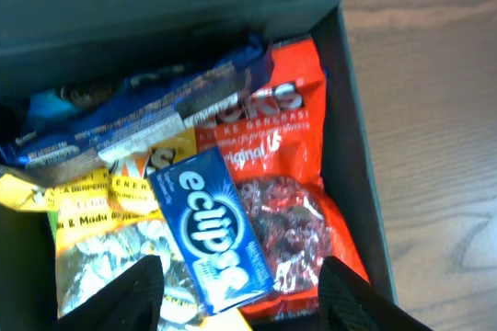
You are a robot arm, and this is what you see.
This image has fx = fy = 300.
Reading the photo left to right like a line of English text, do you come to the blue packet at column 147, row 114 after or before the photo's centre?
(A) after (B) before
(B) before
If the camera were rotated 180 degrees about its viewing axis, would the blue packet at column 147, row 114 appear to the left of the gripper?
(A) no (B) yes
(A) no
